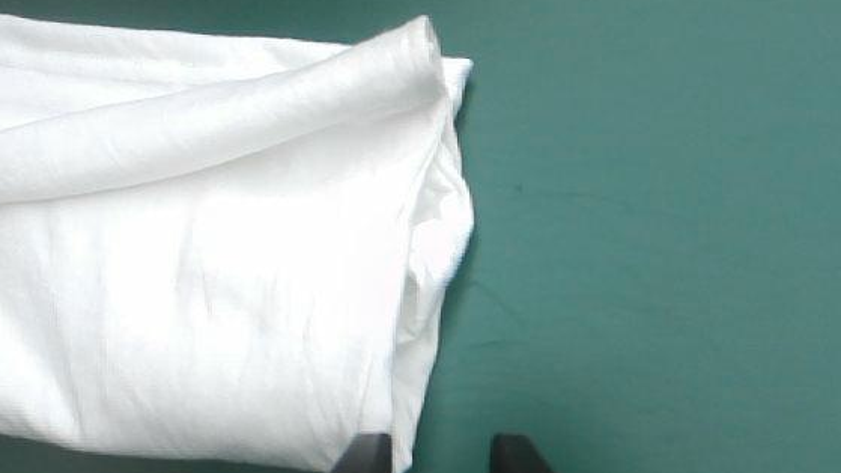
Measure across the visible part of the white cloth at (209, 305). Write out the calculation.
True span ≈ 15.5 cm
Edges: (207, 457), (213, 37)
Span in the image = √((213 − 207)² + (457 − 37)²) = 420 px
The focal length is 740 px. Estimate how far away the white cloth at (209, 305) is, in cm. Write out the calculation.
Distance = focal length × true span ÷ span in the image = 740 × 15.5 ÷ 420 = 27.3 cm
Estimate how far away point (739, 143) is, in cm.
25.4
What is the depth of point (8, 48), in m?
0.29
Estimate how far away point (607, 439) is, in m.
0.24
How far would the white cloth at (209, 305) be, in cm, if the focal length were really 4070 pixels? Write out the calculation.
Distance = focal length × true span ÷ span in the image = 4070 × 15.5 ÷ 420 = 150.2 cm
